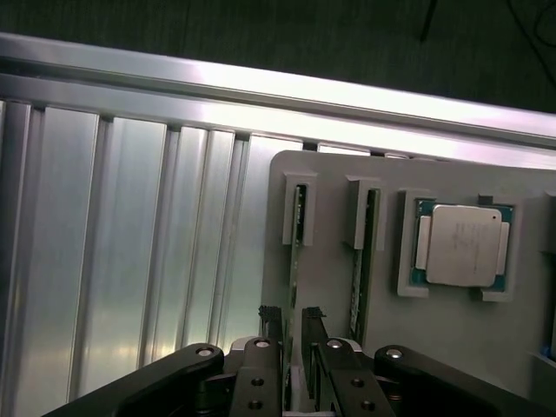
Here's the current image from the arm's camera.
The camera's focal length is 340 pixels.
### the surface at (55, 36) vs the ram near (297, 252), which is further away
surface at (55, 36)

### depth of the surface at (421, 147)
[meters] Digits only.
0.200

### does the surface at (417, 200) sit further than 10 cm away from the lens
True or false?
true

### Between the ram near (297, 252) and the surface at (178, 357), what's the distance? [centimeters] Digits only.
10.4

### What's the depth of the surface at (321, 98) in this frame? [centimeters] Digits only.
19.7

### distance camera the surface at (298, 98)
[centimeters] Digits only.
19.7

